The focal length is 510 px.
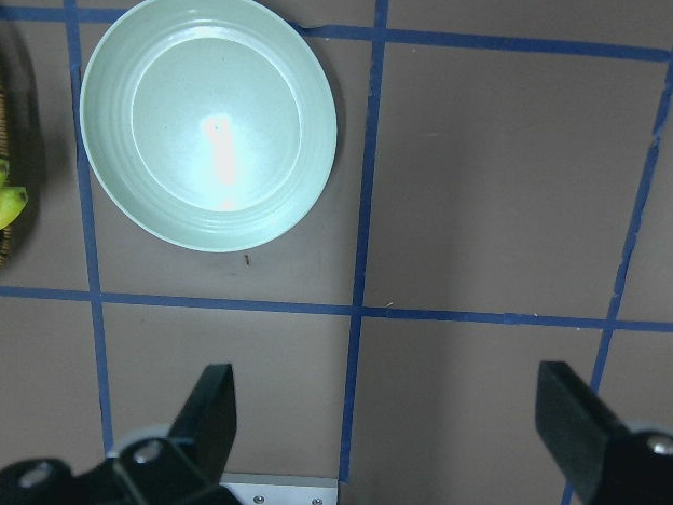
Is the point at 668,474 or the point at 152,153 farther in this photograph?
the point at 152,153

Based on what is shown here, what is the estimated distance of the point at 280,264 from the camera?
45.2cm

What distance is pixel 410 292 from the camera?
1.508 ft

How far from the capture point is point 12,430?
0.510 m

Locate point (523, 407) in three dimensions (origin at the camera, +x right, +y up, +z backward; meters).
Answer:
(0.186, -0.154, -0.497)

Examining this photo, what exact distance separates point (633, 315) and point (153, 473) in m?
0.487

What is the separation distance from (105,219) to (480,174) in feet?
1.063

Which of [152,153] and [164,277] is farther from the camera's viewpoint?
[164,277]

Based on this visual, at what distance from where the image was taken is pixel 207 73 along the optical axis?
1.298 feet

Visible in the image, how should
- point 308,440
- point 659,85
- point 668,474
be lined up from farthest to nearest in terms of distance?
point 308,440
point 659,85
point 668,474

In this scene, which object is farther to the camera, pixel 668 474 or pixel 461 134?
pixel 461 134

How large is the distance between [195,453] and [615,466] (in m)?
0.086

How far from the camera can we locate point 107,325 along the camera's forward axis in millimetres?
471

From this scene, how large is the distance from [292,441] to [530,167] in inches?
13.66

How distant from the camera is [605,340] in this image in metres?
0.473

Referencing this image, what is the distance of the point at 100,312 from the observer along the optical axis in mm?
467

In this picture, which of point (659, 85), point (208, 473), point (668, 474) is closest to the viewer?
point (668, 474)

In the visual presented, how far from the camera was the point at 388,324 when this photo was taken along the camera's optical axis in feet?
1.540

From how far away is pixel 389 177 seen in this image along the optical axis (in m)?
0.426

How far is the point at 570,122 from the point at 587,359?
22.7cm

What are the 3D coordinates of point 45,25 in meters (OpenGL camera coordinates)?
(-0.224, 0.175, -0.392)

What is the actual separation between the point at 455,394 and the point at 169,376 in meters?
0.278

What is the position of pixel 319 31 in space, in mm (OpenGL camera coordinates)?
(-13, 171, -391)
